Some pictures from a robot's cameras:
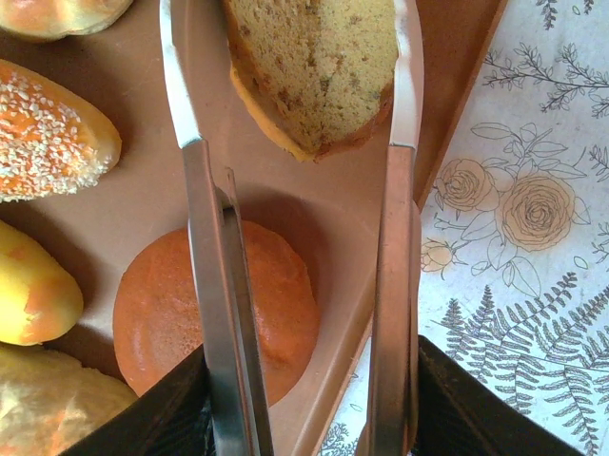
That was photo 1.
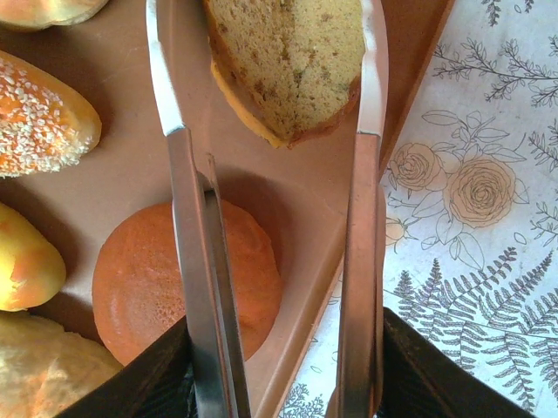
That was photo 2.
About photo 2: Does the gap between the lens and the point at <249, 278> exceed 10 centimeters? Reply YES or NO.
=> YES
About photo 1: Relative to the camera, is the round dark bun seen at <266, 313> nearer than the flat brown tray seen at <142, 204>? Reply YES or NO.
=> YES
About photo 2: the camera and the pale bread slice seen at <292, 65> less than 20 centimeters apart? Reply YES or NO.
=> YES
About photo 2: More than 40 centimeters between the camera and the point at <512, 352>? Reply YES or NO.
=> NO
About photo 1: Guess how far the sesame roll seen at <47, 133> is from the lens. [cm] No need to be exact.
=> The depth is 15 centimeters.
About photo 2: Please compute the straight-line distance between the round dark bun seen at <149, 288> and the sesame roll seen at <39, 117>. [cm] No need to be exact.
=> Straight line: 9 centimeters.
